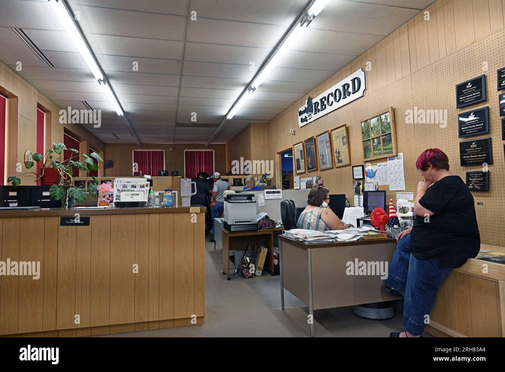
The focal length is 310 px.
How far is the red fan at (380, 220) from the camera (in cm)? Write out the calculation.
Edge pixels: (379, 207), (379, 230)
True size ≈ 23.4 cm
Apparent size = 230 − 207 = 23 px
Depth = focal length × true size / apparent size = 310 × 23.4 / 23 = 315.4 cm
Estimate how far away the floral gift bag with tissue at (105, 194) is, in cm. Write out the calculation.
Edge pixels: (106, 181), (107, 207)
True size ≈ 26.4 cm
Apparent size = √((107 − 106)² + (207 − 181)²) = 26 px
Depth = focal length × true size / apparent size = 310 × 26.4 / 26 = 314.8 cm
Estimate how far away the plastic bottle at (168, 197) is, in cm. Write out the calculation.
Edge pixels: (168, 189), (168, 207)
True size ≈ 18.4 cm
Apparent size = 207 − 189 = 18 px
Depth = focal length × true size / apparent size = 310 × 18.4 / 18 = 316.9 cm
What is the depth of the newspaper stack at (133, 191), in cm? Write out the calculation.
Edge pixels: (113, 189), (149, 189)
True size ≈ 35.4 cm
Apparent size = 149 − 113 = 36 px
Depth = focal length × true size / apparent size = 310 × 35.4 / 36 = 304.8 cm
